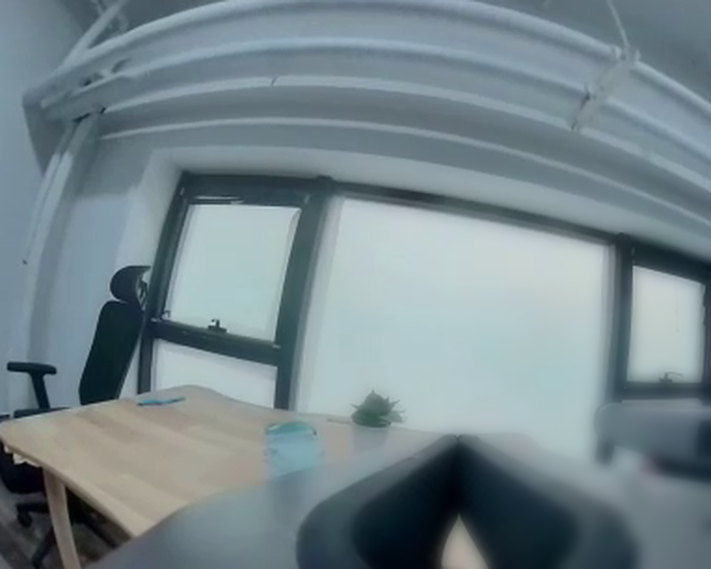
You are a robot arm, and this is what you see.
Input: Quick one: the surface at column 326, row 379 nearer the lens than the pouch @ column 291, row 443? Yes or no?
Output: No.
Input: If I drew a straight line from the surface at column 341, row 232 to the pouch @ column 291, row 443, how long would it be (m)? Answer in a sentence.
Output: The segment joining the surface at column 341, row 232 and the pouch @ column 291, row 443 has a length of 1.14 metres.
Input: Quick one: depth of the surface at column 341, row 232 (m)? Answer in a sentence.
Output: The surface at column 341, row 232 sits 1.47 metres from the camera.
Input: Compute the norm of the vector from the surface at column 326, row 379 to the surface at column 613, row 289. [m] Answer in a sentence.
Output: The surface at column 613, row 289 lies at a distance from the surface at column 326, row 379 of about 1.61 metres.
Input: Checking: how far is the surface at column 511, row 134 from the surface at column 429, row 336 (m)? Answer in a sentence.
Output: Going straight from the surface at column 511, row 134 to the surface at column 429, row 336 covers 1.02 metres.
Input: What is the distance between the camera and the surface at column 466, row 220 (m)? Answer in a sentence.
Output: The distance from the camera to the surface at column 466, row 220 is 1.35 metres.
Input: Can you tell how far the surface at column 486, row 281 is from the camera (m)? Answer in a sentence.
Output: In camera coordinates, the surface at column 486, row 281 has a depth of 1.27 metres.
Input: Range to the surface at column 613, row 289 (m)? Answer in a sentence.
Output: The distance between the lens and the surface at column 613, row 289 is 1.09 metres.
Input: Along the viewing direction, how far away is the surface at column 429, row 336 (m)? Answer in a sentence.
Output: The surface at column 429, row 336 has a depth from the camera of 1.29 metres.
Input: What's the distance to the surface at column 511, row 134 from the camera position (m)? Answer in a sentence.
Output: Measured from the camera, the surface at column 511, row 134 is 1.04 metres away.
